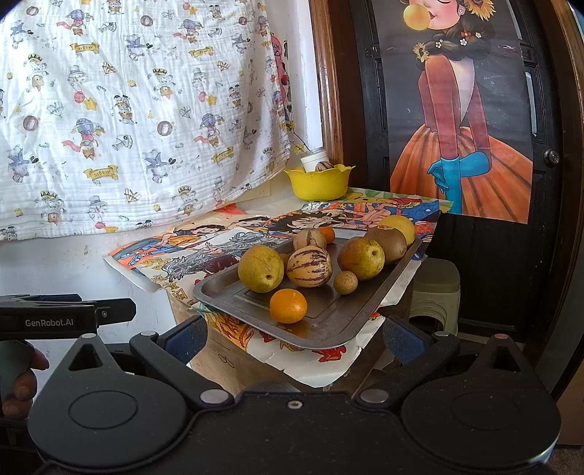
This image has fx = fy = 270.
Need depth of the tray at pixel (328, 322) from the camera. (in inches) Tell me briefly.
Along the camera's viewing axis, the tray at pixel (328, 322) is 9.8 inches out.

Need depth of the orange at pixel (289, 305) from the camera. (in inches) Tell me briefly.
Along the camera's viewing axis, the orange at pixel (289, 305) is 9.7 inches out.

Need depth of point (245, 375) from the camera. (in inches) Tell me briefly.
Along the camera's viewing axis, point (245, 375) is 19.4 inches out.

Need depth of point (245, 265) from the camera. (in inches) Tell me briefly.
Along the camera's viewing axis, point (245, 265) is 11.8 inches out.

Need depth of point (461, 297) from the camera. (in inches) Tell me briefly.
Along the camera's viewing axis, point (461, 297) is 40.1 inches out.

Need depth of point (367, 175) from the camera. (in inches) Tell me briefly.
Along the camera's viewing axis, point (367, 175) is 42.5 inches out.

